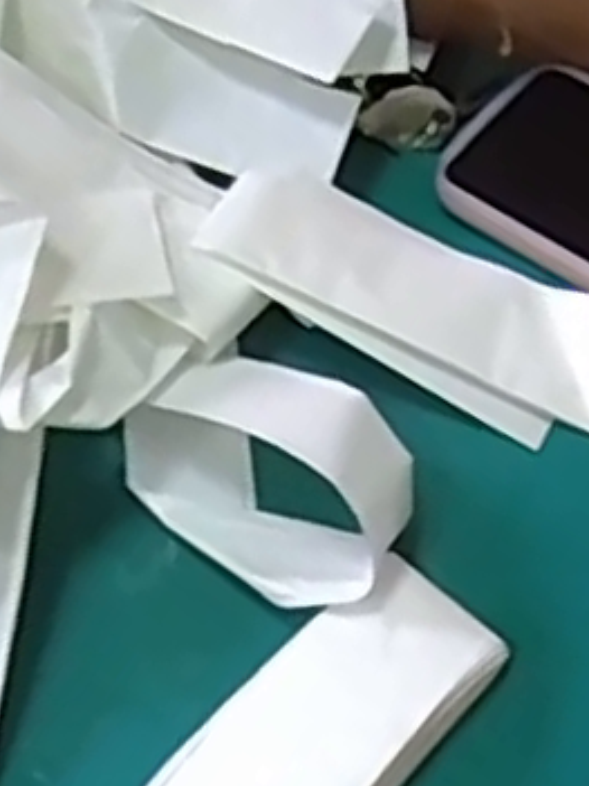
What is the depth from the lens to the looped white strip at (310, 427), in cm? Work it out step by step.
Opposite edges: (127, 482), (413, 482)
True size across the view: about 8.8 cm
Size in pixels = 413 - 127 = 286 px
Focal length: about 1380 px
Depth = focal length * true size / size in pixels = 1380 * 8.8 / 286 = 42.5 cm
